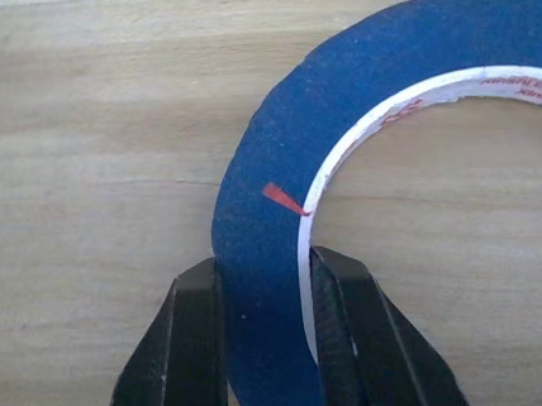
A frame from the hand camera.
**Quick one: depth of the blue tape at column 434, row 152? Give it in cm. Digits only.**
11.3

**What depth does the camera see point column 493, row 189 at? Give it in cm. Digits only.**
11.5

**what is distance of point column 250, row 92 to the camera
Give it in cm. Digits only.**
12.3

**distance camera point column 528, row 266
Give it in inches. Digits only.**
4.4

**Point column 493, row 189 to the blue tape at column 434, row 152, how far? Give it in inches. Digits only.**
0.6

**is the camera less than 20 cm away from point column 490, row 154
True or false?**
True.

